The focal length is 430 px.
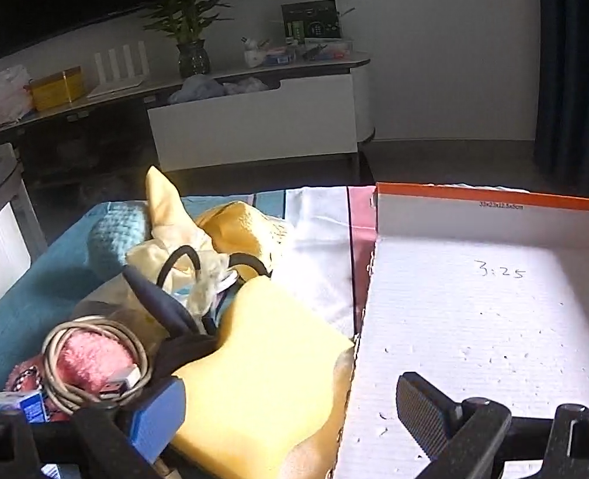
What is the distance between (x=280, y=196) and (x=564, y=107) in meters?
1.214

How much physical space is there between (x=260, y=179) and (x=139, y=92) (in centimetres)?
52.0

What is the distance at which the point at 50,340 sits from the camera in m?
0.219

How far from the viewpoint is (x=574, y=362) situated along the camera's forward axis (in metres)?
0.219

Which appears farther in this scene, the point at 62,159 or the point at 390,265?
the point at 62,159

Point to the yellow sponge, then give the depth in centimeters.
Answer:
(265, 382), 21.3 centimeters

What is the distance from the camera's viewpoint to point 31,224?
759mm

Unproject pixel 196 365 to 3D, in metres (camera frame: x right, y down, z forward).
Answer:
(-0.048, 0.061, 0.204)

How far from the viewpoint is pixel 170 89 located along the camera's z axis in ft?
4.064

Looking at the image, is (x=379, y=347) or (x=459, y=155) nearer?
(x=379, y=347)

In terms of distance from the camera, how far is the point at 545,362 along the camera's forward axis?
0.224 metres

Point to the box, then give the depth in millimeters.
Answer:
(510,312), 269 millimeters

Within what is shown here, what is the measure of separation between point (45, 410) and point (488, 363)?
25.3 centimetres

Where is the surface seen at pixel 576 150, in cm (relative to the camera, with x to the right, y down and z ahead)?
(91.4, -31.0, 118.5)

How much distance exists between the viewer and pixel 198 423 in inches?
7.21

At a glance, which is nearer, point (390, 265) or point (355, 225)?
point (390, 265)

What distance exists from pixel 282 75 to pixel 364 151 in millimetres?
565

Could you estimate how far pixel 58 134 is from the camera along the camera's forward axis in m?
1.393

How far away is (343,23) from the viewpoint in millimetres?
1410
